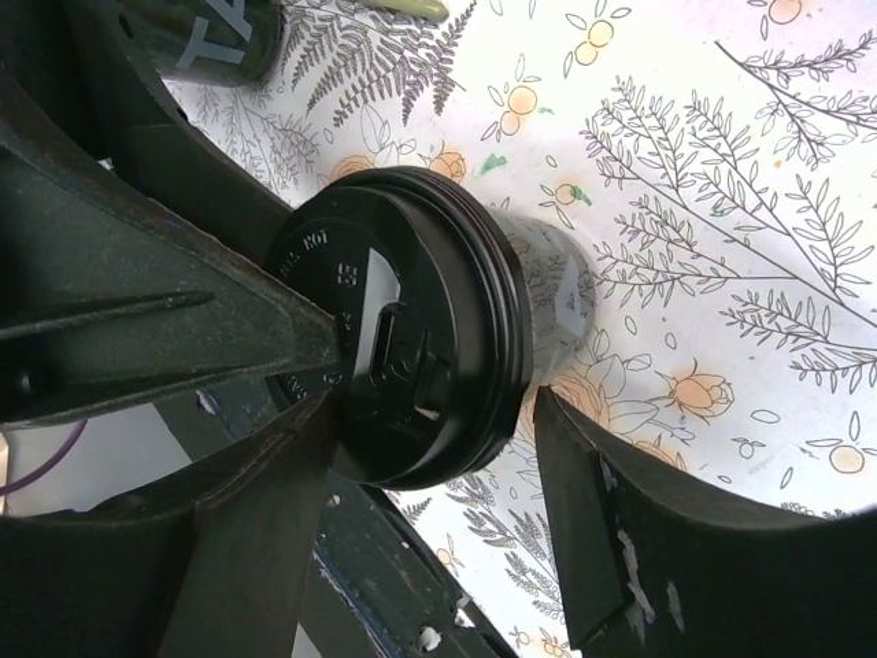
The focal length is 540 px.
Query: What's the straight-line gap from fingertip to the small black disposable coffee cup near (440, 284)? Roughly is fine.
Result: Approx. 42 millimeters.
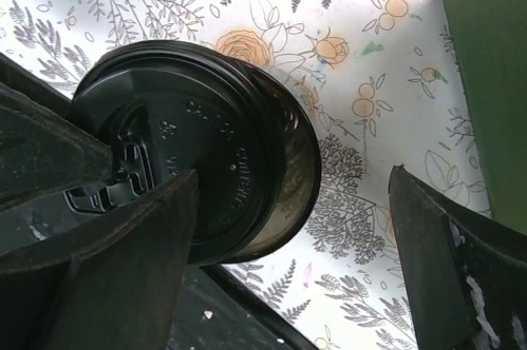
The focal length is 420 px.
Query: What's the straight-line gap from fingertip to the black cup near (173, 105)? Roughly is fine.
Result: Approx. 49 millimeters.
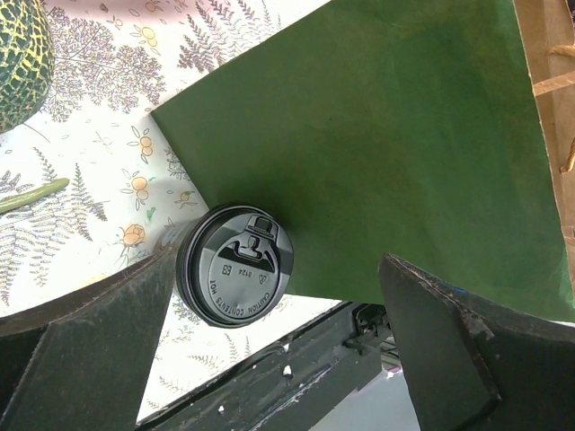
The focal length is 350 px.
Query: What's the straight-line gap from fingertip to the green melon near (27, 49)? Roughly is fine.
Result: Approx. 155 millimeters.
